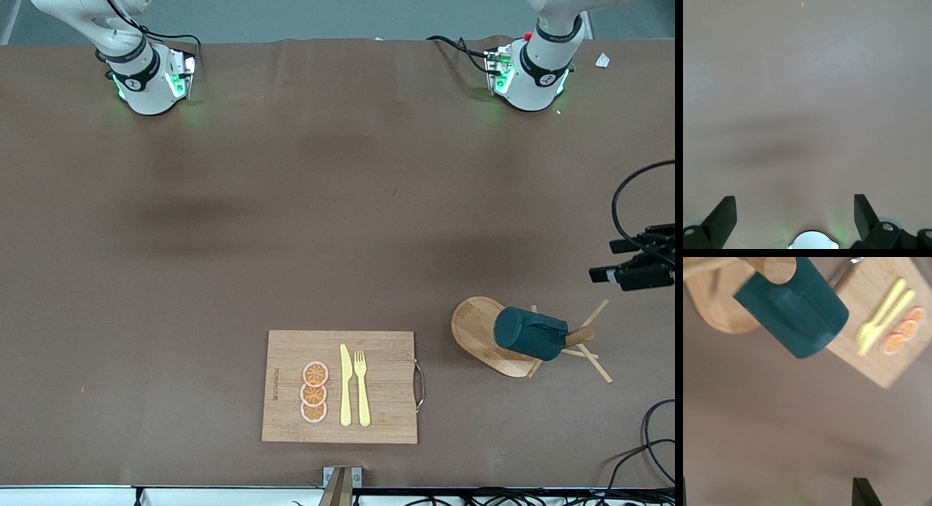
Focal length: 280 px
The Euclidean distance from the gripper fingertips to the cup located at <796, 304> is 150 mm.
